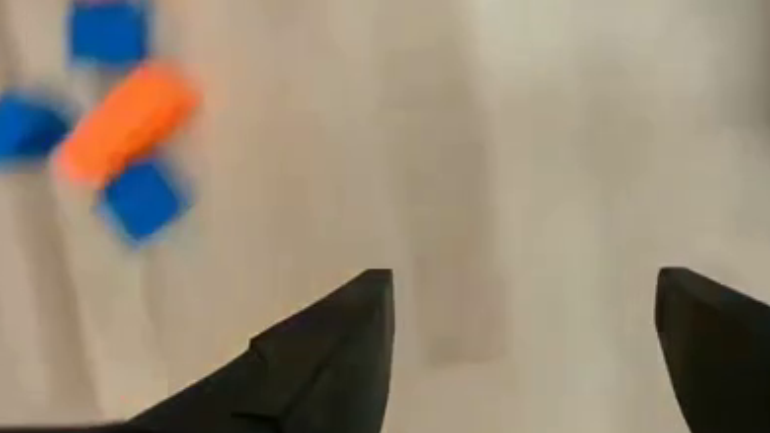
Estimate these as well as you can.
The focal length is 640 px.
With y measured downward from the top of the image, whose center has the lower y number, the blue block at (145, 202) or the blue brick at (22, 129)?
the blue brick
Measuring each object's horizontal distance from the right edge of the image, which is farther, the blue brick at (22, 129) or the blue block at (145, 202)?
the blue brick
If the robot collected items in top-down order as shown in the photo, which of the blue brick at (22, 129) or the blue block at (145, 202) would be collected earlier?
the blue brick
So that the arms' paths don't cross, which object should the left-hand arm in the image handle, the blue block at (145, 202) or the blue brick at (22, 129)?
the blue brick
